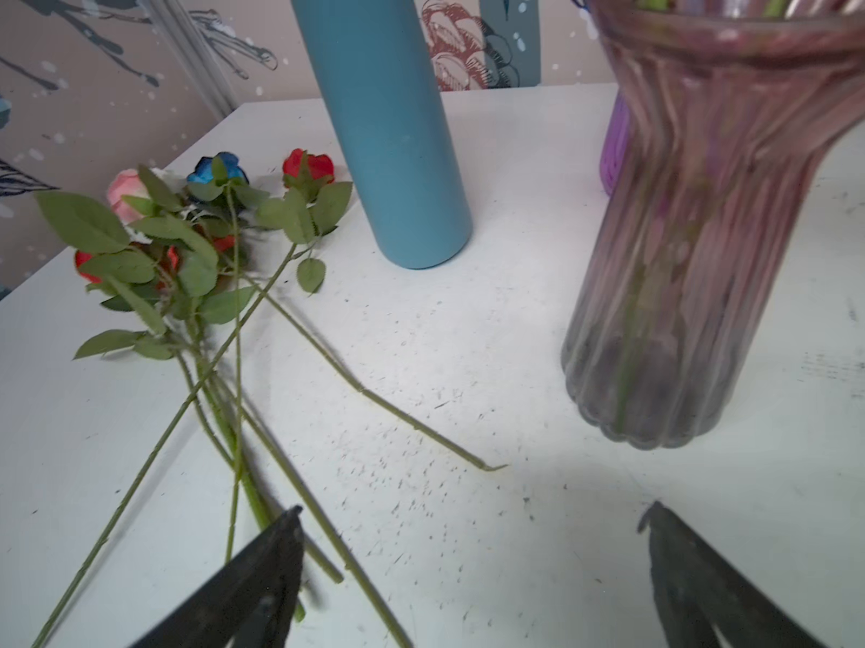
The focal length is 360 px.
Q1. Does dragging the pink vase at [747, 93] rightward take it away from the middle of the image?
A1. Yes.

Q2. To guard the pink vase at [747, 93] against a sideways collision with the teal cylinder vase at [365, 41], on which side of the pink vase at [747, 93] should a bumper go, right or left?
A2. Left.

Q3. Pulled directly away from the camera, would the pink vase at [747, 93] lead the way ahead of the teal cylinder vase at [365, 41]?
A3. No.

